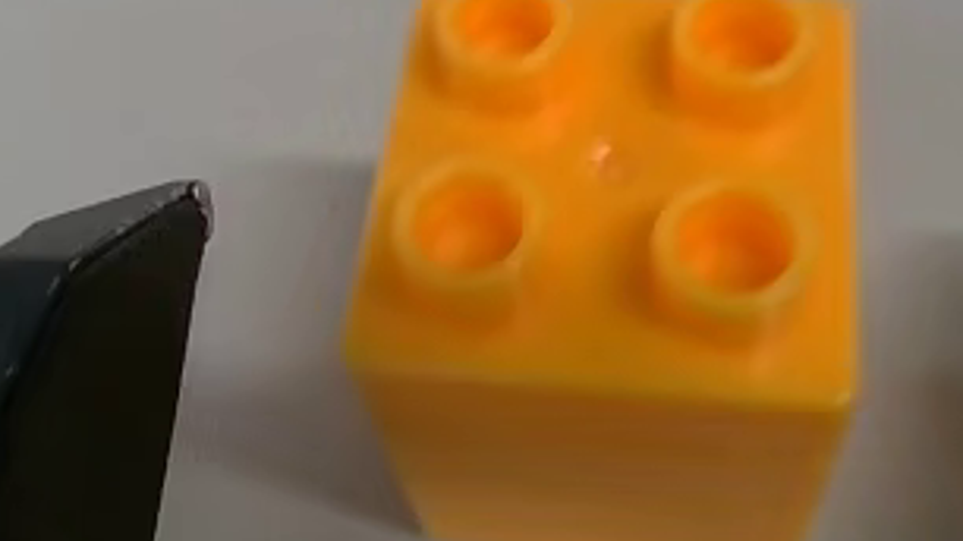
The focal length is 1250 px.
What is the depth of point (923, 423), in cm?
10.0
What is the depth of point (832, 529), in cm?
9.8
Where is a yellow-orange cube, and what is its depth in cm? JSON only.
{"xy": [612, 284], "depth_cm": 7.6}
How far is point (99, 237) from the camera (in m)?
0.083
